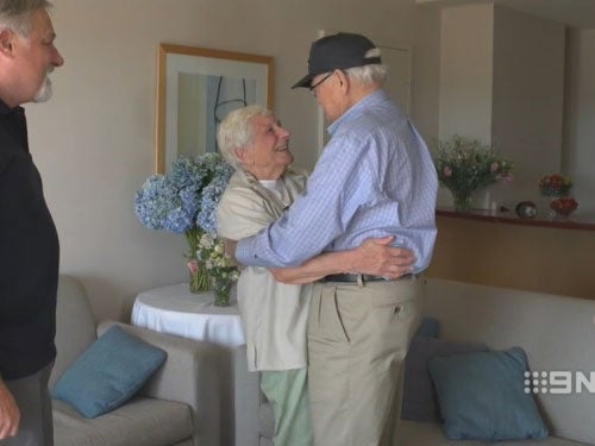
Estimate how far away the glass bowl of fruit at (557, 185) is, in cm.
529.3
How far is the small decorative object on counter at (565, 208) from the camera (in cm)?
510.7
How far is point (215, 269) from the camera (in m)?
3.348
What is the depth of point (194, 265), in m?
3.609
